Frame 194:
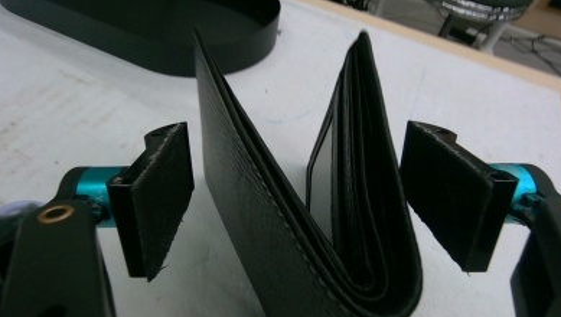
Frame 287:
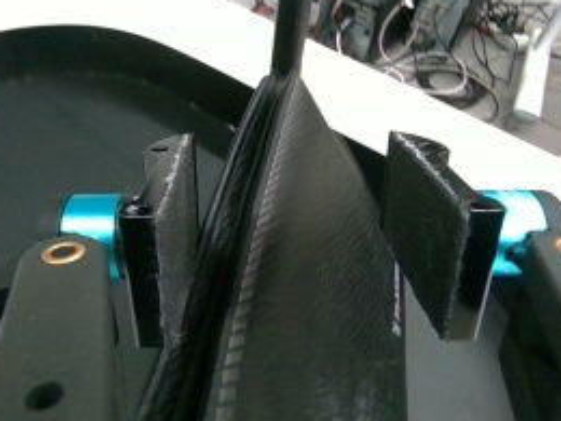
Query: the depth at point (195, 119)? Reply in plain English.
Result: Around 0.229m.
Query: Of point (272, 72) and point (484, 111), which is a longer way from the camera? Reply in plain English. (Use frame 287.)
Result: I'd go with point (484, 111).
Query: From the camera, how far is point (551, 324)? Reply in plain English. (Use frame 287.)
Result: Estimated at 0.068m.
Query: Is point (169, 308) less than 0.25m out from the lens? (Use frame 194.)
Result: yes
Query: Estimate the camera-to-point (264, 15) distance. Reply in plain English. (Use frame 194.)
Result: The depth is 0.312m.
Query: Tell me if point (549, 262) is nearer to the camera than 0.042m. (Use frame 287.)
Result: no
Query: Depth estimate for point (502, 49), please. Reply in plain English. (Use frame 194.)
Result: 1.699m, roughly.
